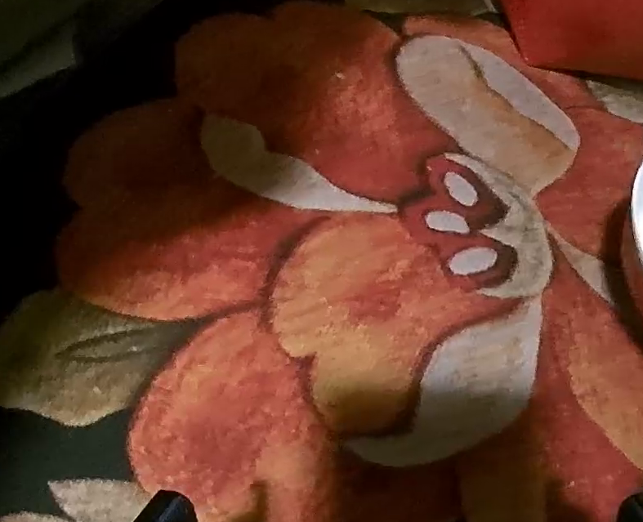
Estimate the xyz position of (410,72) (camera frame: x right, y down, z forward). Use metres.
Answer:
(0.044, -0.104, 0.257)

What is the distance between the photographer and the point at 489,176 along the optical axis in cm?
22.7

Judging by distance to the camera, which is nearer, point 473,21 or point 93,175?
point 93,175

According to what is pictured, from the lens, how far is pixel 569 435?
0.565 feet

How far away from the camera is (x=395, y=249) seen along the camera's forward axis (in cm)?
20.6

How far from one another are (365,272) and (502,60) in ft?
0.55

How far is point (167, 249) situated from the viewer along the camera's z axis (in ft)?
0.67

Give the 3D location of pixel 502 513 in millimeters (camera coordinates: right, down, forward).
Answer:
(65, 92, 159)

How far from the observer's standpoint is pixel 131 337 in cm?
18.5

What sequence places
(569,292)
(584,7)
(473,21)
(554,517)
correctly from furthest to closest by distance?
(473,21), (584,7), (569,292), (554,517)

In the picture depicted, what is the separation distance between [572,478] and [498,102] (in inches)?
7.60

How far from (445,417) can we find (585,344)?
7.2 centimetres

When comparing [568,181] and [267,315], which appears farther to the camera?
[568,181]

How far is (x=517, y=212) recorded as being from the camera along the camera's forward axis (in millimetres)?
219

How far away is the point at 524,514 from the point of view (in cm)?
15.8

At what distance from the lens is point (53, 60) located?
24.5 centimetres

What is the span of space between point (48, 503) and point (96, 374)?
54 millimetres

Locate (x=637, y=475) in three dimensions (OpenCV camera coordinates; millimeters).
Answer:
(130, 86, 164)

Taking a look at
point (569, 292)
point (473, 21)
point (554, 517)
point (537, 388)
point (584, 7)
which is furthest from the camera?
point (473, 21)

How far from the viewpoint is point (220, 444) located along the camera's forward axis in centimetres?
16.9

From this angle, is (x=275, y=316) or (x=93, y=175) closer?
(x=275, y=316)

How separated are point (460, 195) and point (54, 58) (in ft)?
0.78

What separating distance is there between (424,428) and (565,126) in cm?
18.4
